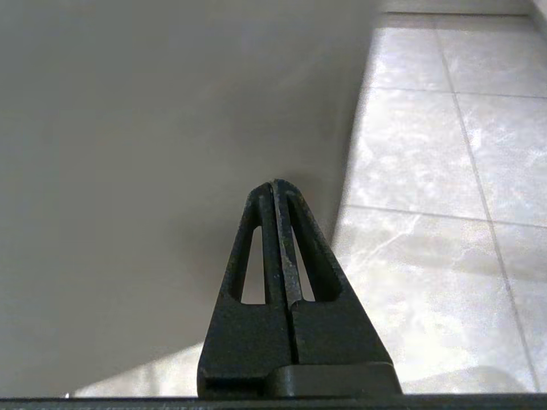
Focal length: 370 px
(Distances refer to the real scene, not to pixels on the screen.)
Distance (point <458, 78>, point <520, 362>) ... 1.09 m
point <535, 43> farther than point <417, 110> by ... 0.24 m
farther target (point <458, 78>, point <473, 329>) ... Point <458, 78>
